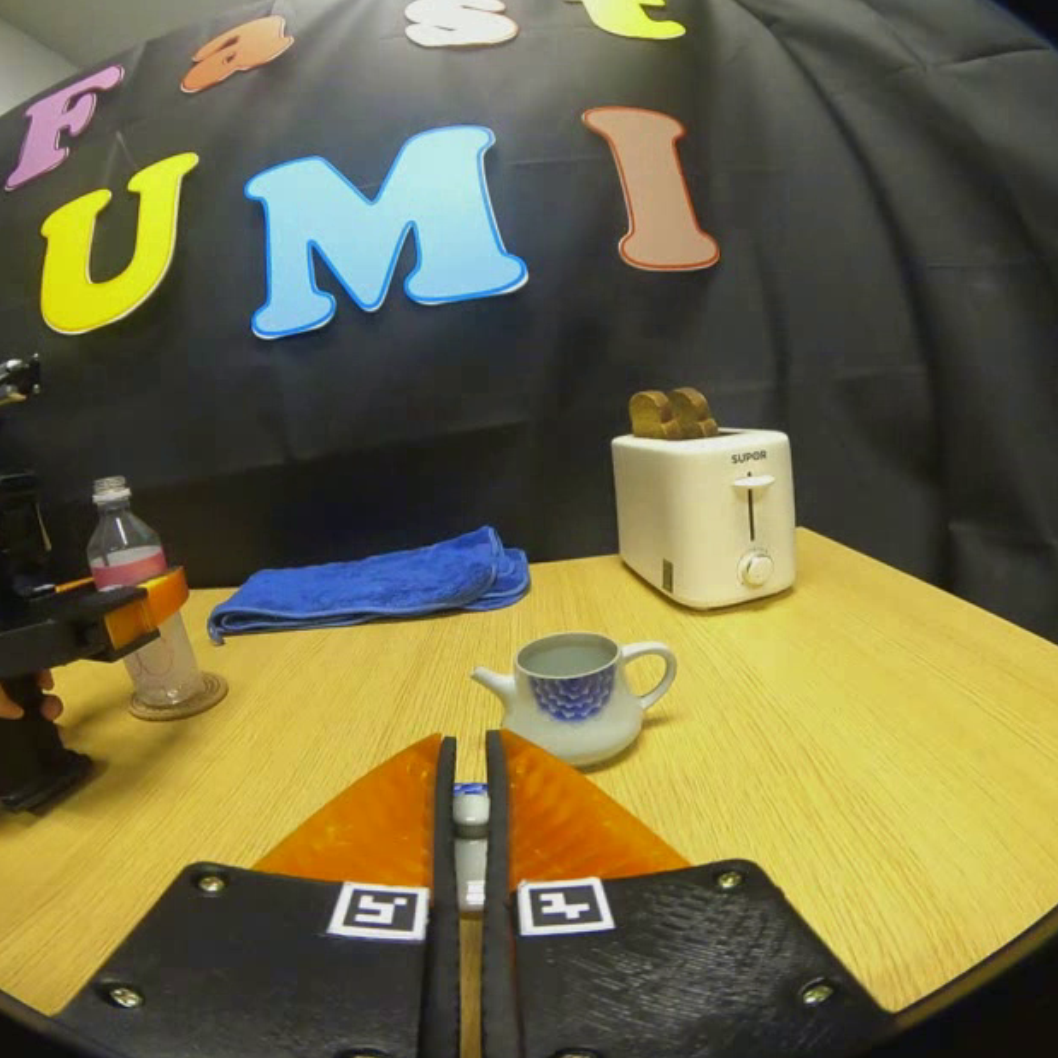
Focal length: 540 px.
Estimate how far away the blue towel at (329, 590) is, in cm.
59.7
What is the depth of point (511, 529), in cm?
66.9
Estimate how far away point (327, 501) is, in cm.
67.2
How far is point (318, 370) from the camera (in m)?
0.635
